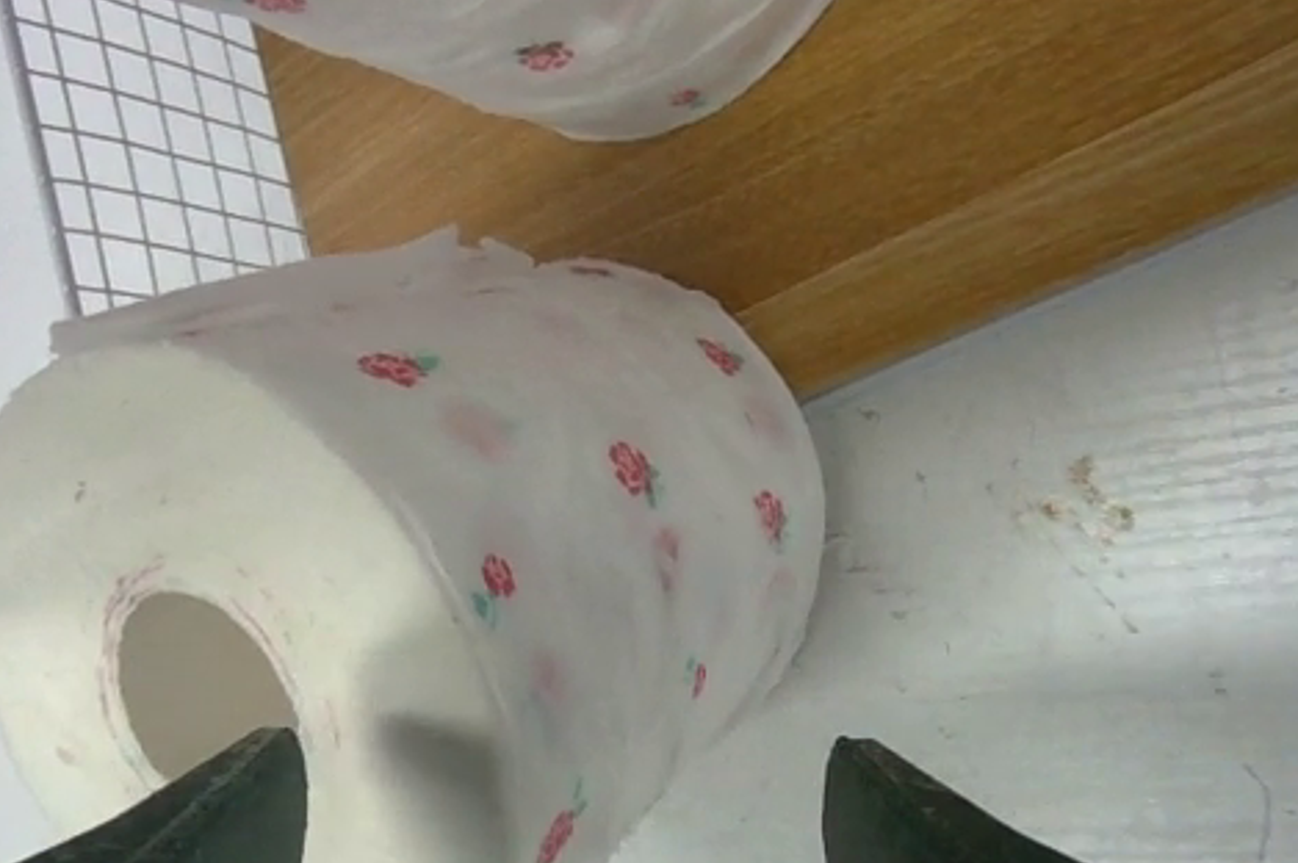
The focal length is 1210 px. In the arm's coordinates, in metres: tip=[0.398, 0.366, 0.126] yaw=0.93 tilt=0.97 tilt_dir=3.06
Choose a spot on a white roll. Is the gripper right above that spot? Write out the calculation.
White roll: pixel (527, 560)
Going straight down, the gripper lands at: (918, 657)
Offset right in the image ≈ -0.012 m
Offset up in the image ≈ 0.024 m
Image right, in the arm's axes = (cos(yaw), sin(yaw)) = (cos(0.93), sin(0.93)) = (0.598, 0.802)
Image up, in the arm's axes = (-sin(yaw), cos(yaw)) = (-0.802, 0.598)
Move = offset right * image right + offset up * image up = -0.012 * (0.598, 0.802) + 0.024 * (-0.802, 0.598) = (-0.026, 0.005) m
New position = tip + move = (0.398, 0.366) + (-0.026, 0.005) = (0.372, 0.371) m
Length of the move = sqrt((-0.026)^2 + 0.005^2) = 0.026 m
Lined up (within 0.02 m)? 0.026 >= 0.02, so no
